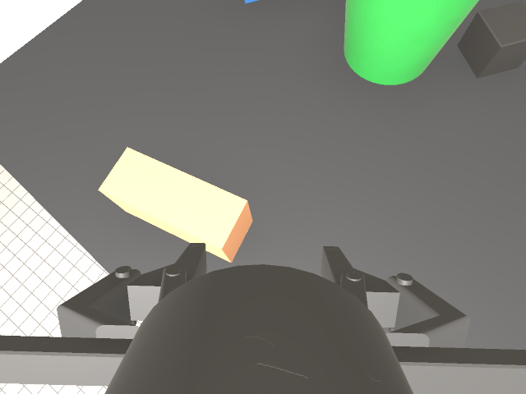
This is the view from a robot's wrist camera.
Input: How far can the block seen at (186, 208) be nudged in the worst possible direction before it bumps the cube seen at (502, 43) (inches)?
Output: 7.1
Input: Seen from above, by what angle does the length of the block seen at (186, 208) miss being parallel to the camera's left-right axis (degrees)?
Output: 26
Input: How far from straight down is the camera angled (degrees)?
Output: 21
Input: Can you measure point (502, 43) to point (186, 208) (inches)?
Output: 8.4
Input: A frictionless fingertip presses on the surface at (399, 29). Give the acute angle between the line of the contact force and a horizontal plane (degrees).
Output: 7
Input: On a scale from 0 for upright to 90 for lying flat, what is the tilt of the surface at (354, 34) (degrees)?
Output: 7
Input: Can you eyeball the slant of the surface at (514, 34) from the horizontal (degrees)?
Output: 0
